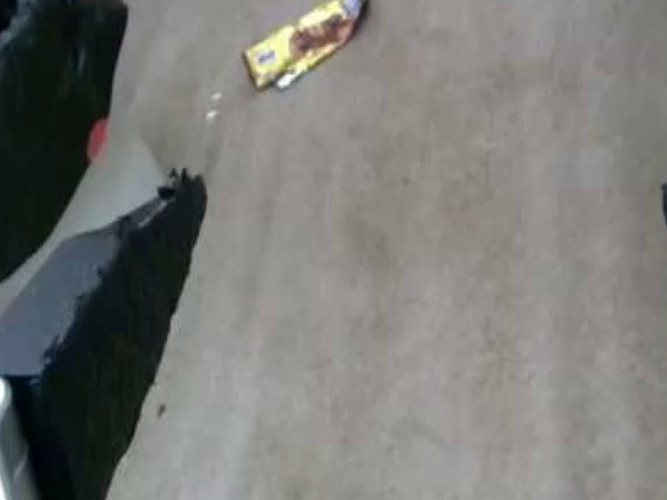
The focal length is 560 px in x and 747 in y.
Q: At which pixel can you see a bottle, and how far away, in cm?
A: I'd need a view that shows the bottle, and this one doesn't.
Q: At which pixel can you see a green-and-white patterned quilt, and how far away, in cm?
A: I can't answer that: there isn't a green-and-white patterned quilt in the photo.
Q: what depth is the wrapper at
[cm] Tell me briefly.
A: It's about 80.5 centimeters away.
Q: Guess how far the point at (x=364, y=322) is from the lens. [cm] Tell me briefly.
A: 57.7 centimeters from the camera.
